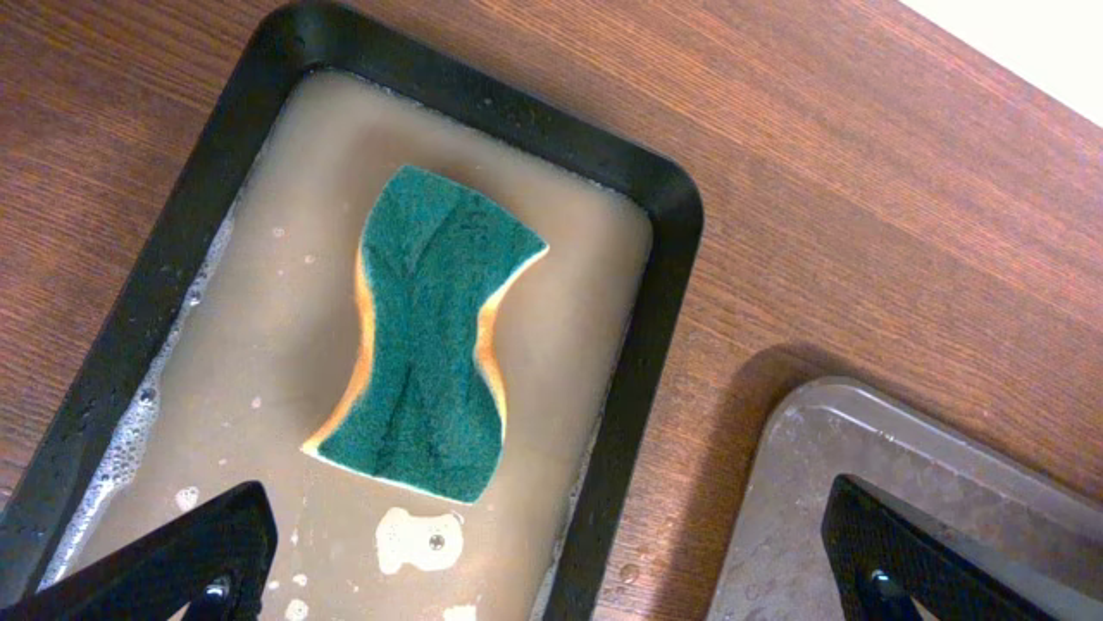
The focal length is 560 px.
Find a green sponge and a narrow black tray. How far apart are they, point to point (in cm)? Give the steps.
Green sponge: at (423, 337), depth ≈ 21.1 cm
Narrow black tray: at (664, 190), depth ≈ 25.3 cm
Gap across the image ≈ 11.8 cm
Depth gap = 25.3 - 21.1 = 4.2 cm
Total distance = √(gap across the image² + depth gap²) = √(11.8² + 4.2²) = 12.5 cm
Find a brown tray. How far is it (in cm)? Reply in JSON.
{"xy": [779, 537], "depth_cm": 27.4}
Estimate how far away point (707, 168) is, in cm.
29.6
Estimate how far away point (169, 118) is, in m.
0.230
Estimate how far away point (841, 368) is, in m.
0.301
